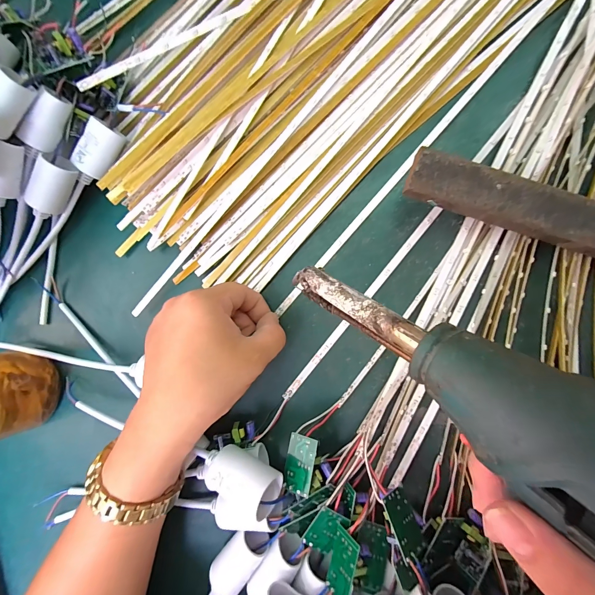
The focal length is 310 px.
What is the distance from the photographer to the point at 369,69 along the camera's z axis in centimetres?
24.1

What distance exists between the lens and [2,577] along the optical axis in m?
0.272

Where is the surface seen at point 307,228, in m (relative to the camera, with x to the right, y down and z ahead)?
(0.008, -0.056, 0.248)

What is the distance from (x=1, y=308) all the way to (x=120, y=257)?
5.10 inches

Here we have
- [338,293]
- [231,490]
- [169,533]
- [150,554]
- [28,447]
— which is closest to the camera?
[338,293]

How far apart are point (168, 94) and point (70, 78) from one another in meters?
0.072

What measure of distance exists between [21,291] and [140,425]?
21.1cm

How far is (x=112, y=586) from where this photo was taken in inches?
7.71

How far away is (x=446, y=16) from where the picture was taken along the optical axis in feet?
0.764

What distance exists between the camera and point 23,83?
219mm

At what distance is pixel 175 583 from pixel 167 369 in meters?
0.193

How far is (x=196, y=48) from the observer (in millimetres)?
267

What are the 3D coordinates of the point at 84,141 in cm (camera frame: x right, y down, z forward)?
(-17.5, -12.8, 25.2)

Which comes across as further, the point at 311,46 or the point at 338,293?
the point at 311,46

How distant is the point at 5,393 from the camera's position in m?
0.249

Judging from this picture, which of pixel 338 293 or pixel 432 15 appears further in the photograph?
pixel 432 15

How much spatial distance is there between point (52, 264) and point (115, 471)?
0.209m

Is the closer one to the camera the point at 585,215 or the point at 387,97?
the point at 585,215

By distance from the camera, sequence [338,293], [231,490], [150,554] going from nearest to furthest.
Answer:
[338,293] < [231,490] < [150,554]

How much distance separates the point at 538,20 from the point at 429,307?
9.11 inches

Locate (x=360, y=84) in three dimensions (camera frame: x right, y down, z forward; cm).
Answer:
(5.0, -16.9, 24.3)

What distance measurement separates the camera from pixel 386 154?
0.243 m

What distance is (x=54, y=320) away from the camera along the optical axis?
0.284 metres
